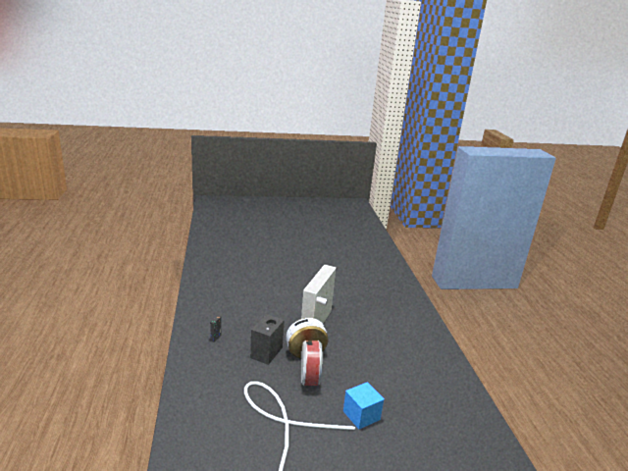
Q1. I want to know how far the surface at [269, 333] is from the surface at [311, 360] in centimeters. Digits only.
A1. 11

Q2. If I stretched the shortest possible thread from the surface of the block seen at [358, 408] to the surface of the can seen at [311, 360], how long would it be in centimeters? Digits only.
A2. 6

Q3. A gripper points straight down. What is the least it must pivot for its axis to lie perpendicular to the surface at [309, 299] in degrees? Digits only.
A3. 90

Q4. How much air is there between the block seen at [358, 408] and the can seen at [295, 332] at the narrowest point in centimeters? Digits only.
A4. 14

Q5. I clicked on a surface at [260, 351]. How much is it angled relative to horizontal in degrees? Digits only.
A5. 90

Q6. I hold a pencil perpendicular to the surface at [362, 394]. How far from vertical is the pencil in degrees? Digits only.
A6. 0

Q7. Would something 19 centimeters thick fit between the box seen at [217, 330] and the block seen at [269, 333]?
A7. no

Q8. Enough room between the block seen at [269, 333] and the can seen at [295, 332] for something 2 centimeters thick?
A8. no

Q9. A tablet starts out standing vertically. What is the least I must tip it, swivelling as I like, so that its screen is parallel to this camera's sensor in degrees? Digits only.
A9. 26

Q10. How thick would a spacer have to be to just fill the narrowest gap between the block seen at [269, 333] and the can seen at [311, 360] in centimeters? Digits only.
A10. 6

